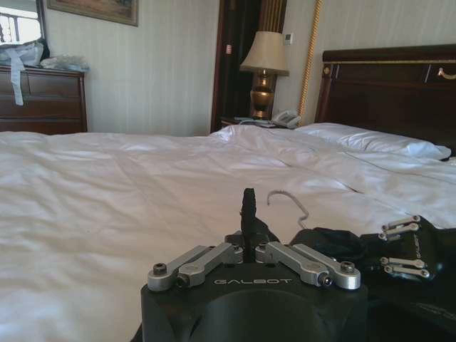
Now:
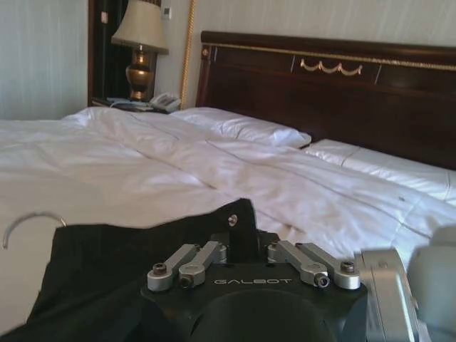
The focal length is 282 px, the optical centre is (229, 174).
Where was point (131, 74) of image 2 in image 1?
[254, 96]
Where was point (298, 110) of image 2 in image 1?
[434, 122]
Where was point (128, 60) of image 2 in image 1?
[248, 84]
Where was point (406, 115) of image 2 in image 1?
out of view
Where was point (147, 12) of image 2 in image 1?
[272, 40]
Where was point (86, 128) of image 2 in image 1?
[230, 142]
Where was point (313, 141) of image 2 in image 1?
[453, 154]
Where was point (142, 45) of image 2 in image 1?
[265, 69]
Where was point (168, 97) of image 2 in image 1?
[288, 114]
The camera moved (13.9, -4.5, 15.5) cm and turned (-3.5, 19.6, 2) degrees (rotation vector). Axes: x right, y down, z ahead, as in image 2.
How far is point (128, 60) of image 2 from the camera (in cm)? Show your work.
Match in image 1: (248, 84)
Lens distortion: small
Without the rotation = (248, 84) rotated by (3.5, -19.6, -2) degrees = (145, 62)
Disparity in x = 145 - 128 = 17 px
Pixels from centre = 145 - 229 = -84 px
Depth = (focal length * move right - pixels from centre * move ahead) / disparity = (282 * 13.9 - (-84) * 15.5) / 17 = (3919.8 - (-1302)) / 17 = 5221.8 / 17 = 307.2 cm
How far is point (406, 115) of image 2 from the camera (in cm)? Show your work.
Match in image 1: out of view, so can't triangulate
Depth ~ 138.8 cm
